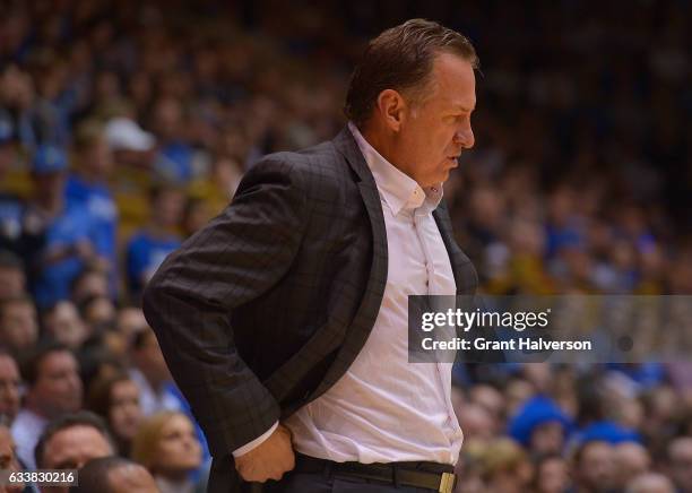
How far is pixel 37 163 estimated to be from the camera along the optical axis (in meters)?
11.9

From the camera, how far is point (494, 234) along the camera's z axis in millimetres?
16859

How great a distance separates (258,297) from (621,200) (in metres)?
17.1

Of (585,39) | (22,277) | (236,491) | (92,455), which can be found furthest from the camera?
(585,39)

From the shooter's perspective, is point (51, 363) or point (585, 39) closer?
point (51, 363)

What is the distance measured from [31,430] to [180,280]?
3.88 m

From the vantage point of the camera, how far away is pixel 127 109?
14.5m

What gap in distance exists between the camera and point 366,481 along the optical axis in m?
4.06

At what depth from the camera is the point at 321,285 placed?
4.12 metres

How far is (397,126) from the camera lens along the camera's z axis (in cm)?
432

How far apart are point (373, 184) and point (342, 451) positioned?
0.51 m

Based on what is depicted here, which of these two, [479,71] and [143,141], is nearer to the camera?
[479,71]

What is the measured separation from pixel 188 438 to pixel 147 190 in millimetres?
7160

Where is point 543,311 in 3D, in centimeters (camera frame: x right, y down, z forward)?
(41, 14, 509)

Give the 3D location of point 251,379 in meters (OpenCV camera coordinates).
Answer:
(-0.15, 0.22, 3.94)

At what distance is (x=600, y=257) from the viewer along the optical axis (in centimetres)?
1797

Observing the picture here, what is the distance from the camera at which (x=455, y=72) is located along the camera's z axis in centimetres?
428

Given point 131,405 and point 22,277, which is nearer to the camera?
point 131,405

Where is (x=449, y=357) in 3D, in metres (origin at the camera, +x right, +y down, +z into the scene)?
(0.19, 0.20, 4.41)

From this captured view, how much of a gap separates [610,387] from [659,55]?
12.0 meters

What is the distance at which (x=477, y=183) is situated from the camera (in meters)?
18.3

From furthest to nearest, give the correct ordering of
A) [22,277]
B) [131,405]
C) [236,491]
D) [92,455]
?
[22,277] > [131,405] > [92,455] > [236,491]

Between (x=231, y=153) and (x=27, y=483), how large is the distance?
9561mm
